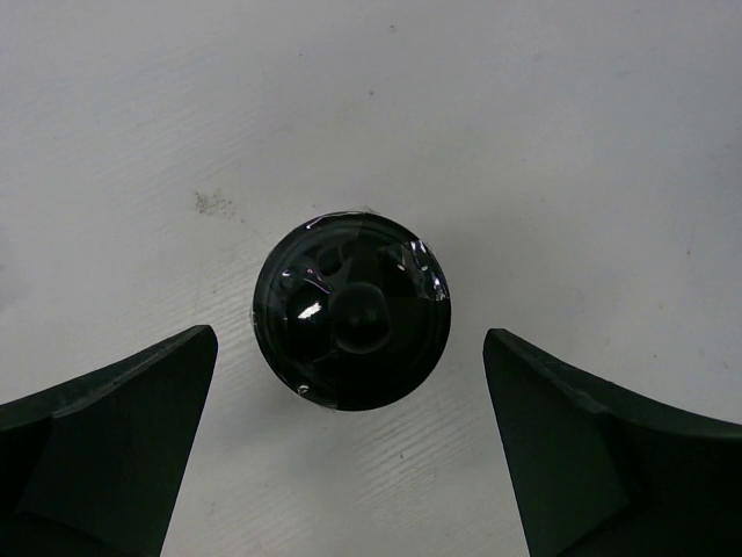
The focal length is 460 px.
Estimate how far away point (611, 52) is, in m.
0.260
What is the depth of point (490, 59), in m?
0.255
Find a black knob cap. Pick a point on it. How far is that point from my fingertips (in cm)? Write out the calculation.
Where the fingertips would meet: at (349, 337), depth ≈ 14.9 cm
Black knob cap: at (351, 304), depth ≈ 12.4 cm
Forward = object depth − fingertip depth = 12.4 − 14.9 = -2.5 cm
Right of the fingertips ≈ 0.2 cm
Down from the fingertips ≈ -1.2 cm
Distance = √(forward² + right² + down²) = √((-2.5)² + 0.2² + (-1.2)²) = 2.8 cm
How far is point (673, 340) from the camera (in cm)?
25.6
